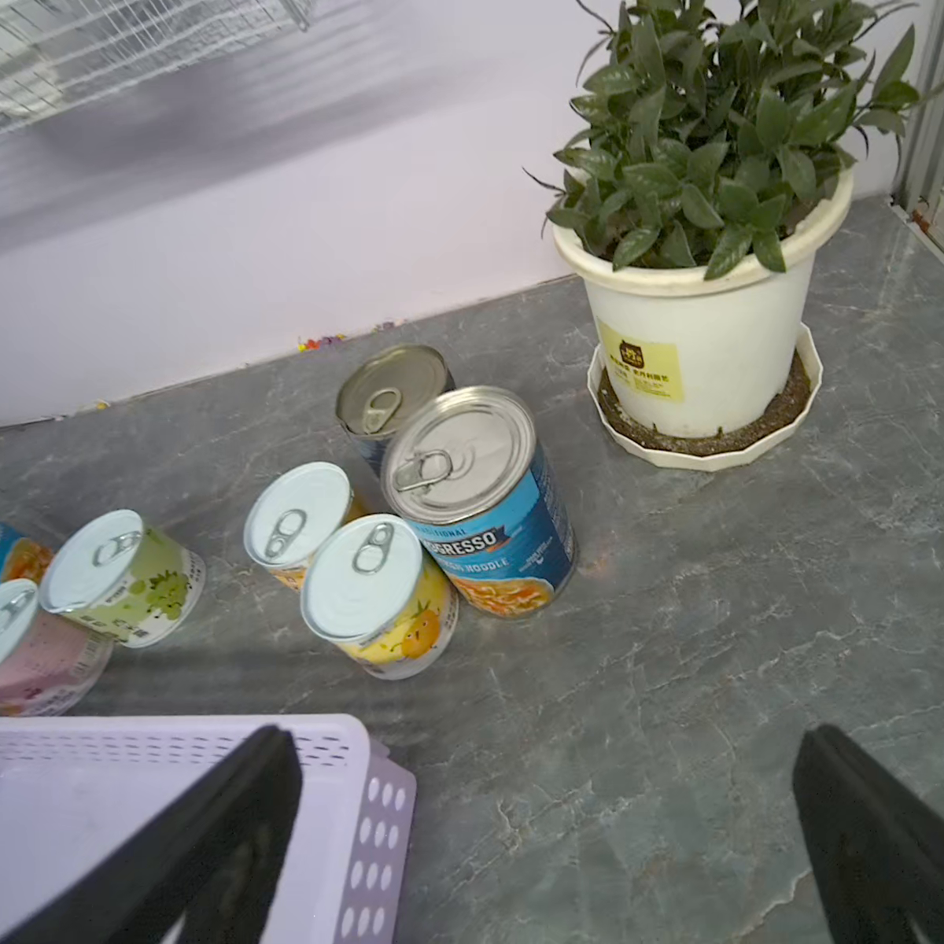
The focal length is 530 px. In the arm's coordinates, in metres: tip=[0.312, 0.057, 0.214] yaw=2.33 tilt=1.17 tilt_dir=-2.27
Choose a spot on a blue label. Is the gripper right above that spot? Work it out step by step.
Blue label: at (503, 555)
Where the gripper would land: (647, 869)
Error right in the picture: about -0.055 m
Error up in the picture: about 0.121 m
Picture right, in the arm's axes = (cos(yaw), sin(yaw)) = (cos(2.33), sin(2.33)) = (-0.688, 0.725)
Picture up, in the arm's axes = (-sin(yaw), cos(yaw)) = (-0.725, -0.688)
Move = error right * picture right + error up * picture up = -0.055 * (-0.688, 0.725) + 0.121 * (-0.725, -0.688) = (-0.050, -0.123) m
New position = tip + move = (0.312, 0.057) + (-0.050, -0.123) = (0.262, -0.066) m
Length of the move = sqrt((-0.050)^2 + (-0.123)^2) = 0.133 m
Lined up (within 0.02 m)? 0.133 >= 0.02, so no
